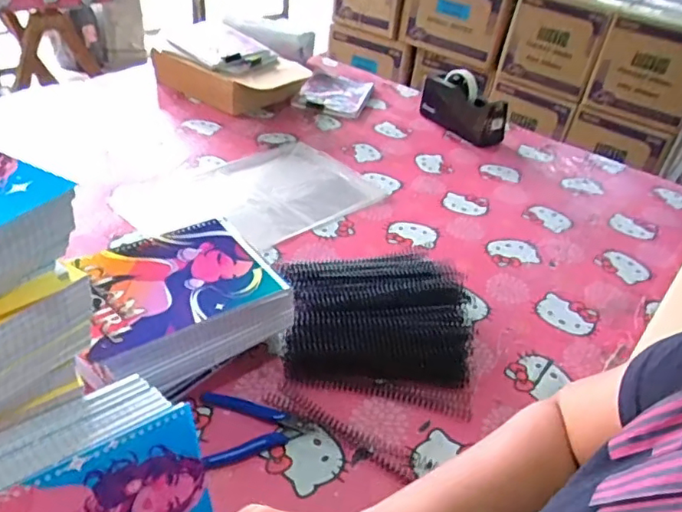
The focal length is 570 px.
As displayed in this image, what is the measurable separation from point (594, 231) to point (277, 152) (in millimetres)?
584

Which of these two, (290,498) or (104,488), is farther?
(290,498)

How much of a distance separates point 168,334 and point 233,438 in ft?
0.44

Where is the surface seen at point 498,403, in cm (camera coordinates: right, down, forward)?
(17.9, 16.8, 65.0)

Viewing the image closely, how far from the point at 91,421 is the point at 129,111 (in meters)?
1.08

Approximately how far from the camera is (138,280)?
1.905 ft

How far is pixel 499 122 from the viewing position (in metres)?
1.18

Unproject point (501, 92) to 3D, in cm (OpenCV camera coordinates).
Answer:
(57.1, -58.2, 203.1)

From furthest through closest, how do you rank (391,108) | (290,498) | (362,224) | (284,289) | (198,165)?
1. (391,108)
2. (198,165)
3. (362,224)
4. (284,289)
5. (290,498)

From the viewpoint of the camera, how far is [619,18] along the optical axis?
1712 millimetres

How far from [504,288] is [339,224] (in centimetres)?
27.2

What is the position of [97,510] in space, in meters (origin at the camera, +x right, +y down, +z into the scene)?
(-0.175, 0.183, 0.410)

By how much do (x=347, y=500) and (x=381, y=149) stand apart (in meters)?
0.77

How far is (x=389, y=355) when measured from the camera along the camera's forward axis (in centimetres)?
65.8

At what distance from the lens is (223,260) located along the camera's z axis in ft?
2.03

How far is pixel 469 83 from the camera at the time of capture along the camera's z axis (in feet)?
4.01

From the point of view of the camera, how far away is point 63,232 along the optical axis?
403 millimetres

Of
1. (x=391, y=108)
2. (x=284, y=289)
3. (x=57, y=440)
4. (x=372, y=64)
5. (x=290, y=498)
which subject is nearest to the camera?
(x=57, y=440)

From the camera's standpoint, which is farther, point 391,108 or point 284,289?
point 391,108

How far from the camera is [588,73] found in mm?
1785

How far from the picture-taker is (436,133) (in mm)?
1255

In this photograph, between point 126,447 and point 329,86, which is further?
point 329,86

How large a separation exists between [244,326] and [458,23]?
6.117 ft
